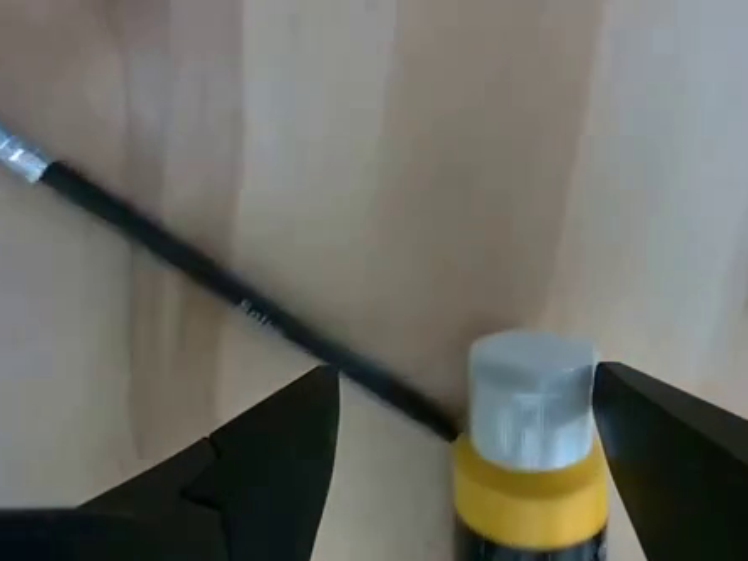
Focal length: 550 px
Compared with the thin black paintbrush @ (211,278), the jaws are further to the right in the image.
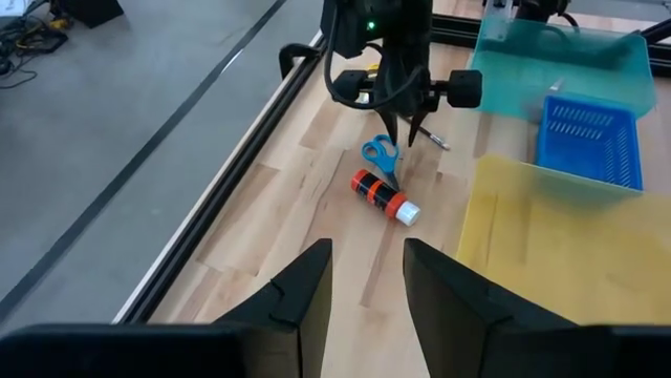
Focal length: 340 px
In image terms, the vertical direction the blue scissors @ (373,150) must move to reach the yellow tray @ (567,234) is down.
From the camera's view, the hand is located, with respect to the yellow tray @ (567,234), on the left.
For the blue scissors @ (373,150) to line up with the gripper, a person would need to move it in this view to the left.
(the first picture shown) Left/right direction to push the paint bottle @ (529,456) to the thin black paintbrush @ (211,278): left.
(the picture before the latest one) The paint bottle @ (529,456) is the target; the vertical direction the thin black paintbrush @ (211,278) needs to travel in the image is down.
